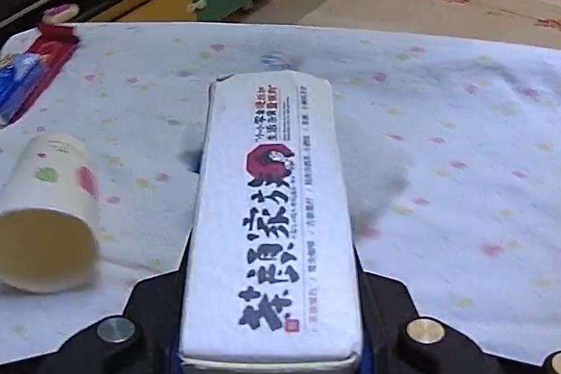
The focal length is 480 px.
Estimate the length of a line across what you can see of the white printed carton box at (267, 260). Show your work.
Physical size ≈ 3.1 cm
Edge pixels: (188, 260), (354, 260)
Size in pixels = 354 - 188 = 166 px
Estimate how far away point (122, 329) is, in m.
0.078
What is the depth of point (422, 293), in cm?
23.0
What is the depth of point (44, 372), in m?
0.068
